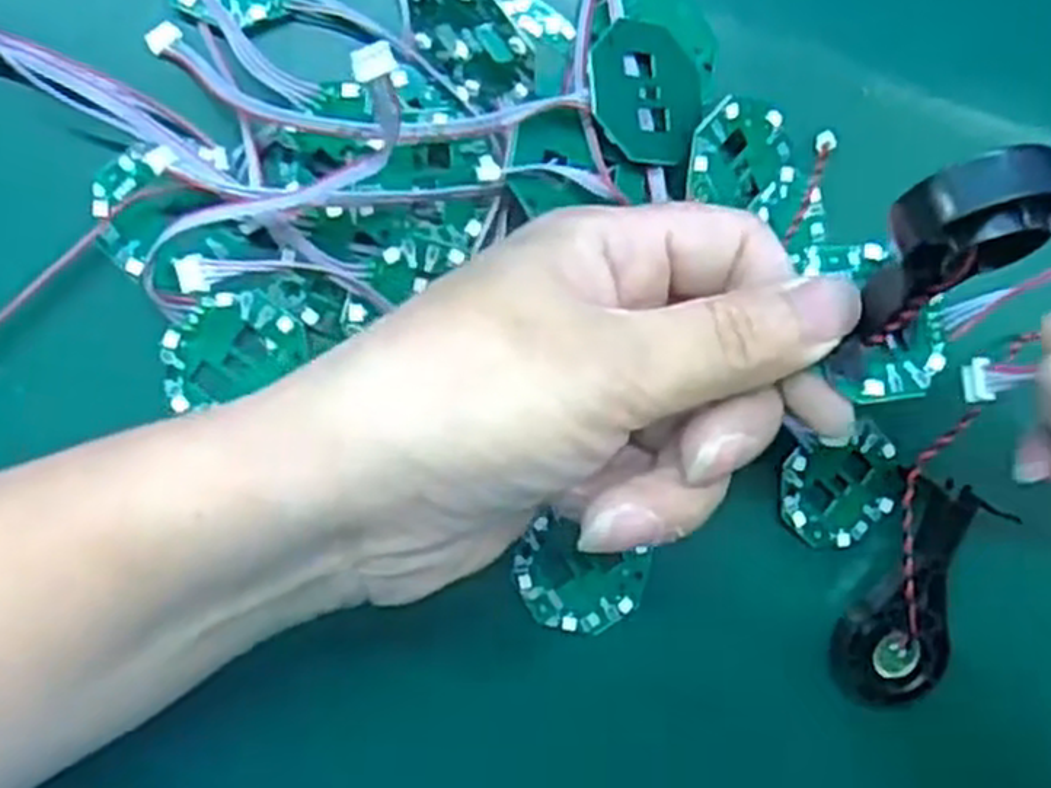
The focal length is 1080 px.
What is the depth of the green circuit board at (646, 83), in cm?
26.5
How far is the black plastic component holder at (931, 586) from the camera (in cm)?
28.7
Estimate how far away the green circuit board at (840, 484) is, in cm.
28.8
